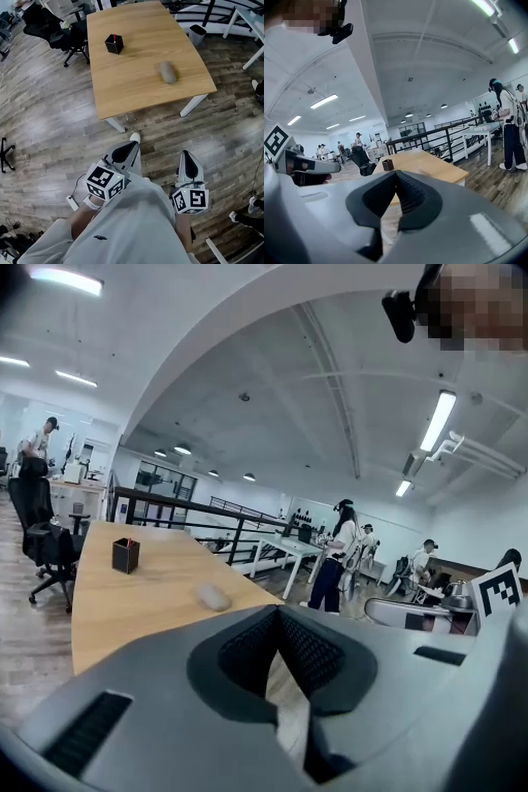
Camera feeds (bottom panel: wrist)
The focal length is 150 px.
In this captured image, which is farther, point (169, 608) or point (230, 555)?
point (230, 555)

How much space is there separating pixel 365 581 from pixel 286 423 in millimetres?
5198

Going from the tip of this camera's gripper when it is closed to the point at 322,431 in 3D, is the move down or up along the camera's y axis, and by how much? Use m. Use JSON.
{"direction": "up", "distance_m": 2.496}

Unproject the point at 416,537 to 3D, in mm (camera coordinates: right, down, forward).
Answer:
(5015, 300, 3774)

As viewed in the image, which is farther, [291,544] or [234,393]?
[234,393]

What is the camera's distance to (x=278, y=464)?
20.298 feet

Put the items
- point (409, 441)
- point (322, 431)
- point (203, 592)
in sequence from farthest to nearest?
point (322, 431), point (409, 441), point (203, 592)

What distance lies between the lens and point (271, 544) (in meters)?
2.374

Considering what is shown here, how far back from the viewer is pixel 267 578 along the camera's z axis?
283.3 cm

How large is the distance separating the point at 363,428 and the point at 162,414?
5970mm

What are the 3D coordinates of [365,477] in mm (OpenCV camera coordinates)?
(3574, -1803, 4692)

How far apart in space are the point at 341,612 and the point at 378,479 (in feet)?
15.065

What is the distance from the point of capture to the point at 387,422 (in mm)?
2061

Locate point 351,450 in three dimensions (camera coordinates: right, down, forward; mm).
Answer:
(2230, -2001, 3374)

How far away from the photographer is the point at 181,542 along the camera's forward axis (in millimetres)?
1133

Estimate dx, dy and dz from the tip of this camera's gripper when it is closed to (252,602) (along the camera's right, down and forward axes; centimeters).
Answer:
(-7.9, 29.1, 56.9)

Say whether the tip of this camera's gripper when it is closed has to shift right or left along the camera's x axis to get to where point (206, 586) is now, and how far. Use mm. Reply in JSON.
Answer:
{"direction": "left", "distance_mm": 261}

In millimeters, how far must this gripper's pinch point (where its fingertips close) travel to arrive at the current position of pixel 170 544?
1145

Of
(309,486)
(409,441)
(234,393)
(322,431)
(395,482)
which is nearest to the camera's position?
(409,441)

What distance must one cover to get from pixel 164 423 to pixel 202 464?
2.351 m

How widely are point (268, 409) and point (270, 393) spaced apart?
51.2 cm

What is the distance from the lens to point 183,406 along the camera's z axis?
3.557 meters

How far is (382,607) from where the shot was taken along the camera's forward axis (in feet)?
0.428

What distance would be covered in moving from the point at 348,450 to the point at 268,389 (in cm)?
253.9

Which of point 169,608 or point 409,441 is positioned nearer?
point 169,608

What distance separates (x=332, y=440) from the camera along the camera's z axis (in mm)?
3572

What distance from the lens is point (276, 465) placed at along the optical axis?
6.210 meters
